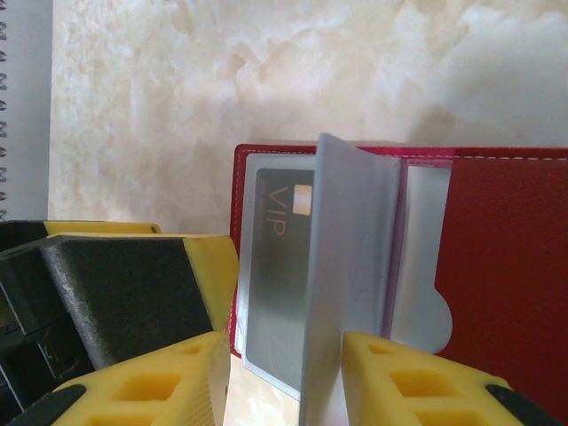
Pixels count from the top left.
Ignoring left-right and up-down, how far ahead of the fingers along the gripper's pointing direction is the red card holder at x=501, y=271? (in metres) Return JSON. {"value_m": 0.008}
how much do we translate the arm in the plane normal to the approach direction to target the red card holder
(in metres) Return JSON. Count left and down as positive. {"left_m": -0.058, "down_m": -0.019}
